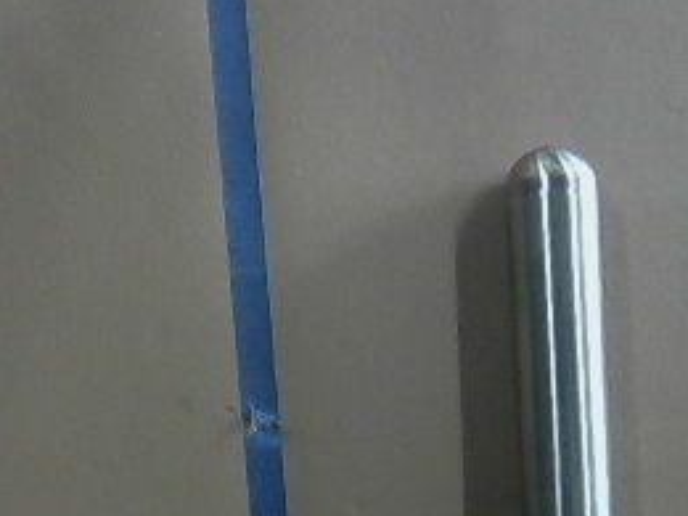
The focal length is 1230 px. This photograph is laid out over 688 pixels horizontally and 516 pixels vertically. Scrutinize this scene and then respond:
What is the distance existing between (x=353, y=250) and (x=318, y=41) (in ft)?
0.18

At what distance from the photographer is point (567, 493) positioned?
1.054ft

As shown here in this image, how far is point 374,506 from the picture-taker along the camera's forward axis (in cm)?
33.2

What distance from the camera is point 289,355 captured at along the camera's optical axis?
33.0 centimetres

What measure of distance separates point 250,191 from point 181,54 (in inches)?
1.57

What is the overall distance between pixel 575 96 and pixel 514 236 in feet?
0.14

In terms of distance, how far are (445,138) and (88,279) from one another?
0.336 ft

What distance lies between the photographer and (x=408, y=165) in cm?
33.4

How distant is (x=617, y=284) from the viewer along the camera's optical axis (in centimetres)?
34.1

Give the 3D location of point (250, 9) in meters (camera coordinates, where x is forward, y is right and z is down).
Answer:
(0.330, -0.025, -0.065)

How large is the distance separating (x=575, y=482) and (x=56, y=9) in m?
0.18

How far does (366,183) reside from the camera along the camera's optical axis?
1.092 ft

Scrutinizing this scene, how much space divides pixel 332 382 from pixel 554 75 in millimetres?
104

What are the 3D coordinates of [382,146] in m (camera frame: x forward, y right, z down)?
(0.333, 0.010, -0.030)

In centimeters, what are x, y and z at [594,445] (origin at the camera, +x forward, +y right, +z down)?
(32.4, 6.7, 5.0)

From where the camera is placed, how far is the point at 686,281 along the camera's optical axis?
0.34m

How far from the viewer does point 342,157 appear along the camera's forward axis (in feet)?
1.09

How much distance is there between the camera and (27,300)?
32.2cm
